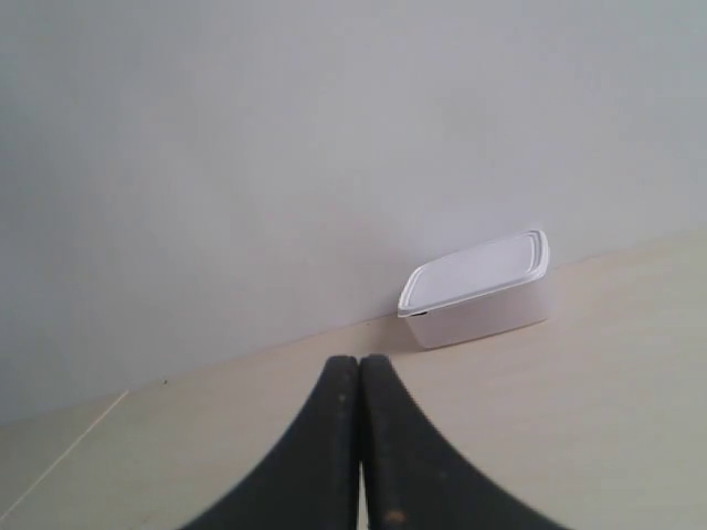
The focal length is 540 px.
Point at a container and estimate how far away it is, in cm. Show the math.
Pixel: (479, 292)
Edges: (397, 312), (547, 273)
Size in pixels = √((547 − 397)² + (312 − 273)²) = 155 px
True size ≈ 17.3 cm
Depth = focal length × true size / size in pixels = 540 × 17.3 / 155 = 60.3 cm
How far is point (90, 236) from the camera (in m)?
0.89
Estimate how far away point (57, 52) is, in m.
0.74
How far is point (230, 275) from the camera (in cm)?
84.3
